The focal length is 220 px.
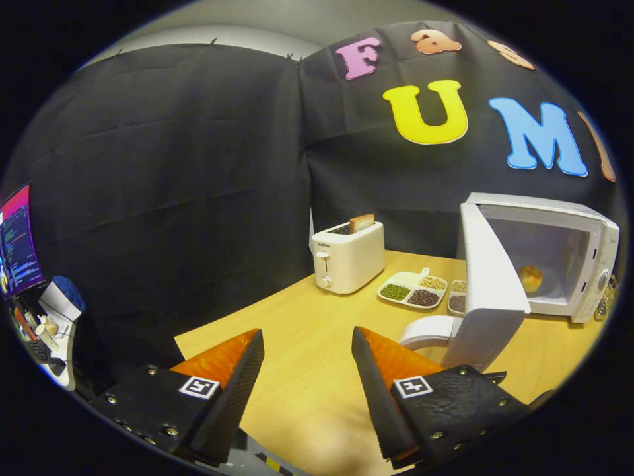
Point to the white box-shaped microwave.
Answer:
(569, 218)

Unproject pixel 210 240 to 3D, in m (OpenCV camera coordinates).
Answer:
(-0.373, 0.009, 0.695)

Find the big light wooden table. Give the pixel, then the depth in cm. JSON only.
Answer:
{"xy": [305, 370], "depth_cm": 29.6}

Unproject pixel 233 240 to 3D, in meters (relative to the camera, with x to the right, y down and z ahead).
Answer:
(-0.309, 0.011, 0.760)

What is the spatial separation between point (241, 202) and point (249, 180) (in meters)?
0.103

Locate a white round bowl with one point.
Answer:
(430, 330)

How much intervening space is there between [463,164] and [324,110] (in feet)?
2.170

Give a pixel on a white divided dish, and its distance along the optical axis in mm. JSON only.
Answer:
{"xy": [414, 289], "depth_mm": 491}

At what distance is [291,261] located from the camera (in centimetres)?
97.1

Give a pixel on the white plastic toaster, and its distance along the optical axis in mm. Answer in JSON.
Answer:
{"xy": [348, 256], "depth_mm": 500}

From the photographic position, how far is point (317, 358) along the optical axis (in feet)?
1.066

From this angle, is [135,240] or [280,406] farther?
[135,240]

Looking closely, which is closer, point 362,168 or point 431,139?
point 431,139

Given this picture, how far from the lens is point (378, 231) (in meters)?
0.590

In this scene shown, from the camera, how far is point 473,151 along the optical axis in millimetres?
517

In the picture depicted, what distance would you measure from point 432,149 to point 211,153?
2.537ft

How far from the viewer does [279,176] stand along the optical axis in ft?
2.847

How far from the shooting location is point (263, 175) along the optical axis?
81.5 centimetres

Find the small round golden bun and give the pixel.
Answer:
[530,278]

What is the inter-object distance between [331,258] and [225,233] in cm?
43.3

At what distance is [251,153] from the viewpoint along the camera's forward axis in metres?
0.759

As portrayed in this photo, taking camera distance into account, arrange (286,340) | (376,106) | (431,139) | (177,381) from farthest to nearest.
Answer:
1. (376,106)
2. (431,139)
3. (286,340)
4. (177,381)

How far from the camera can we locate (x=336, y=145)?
87.4cm
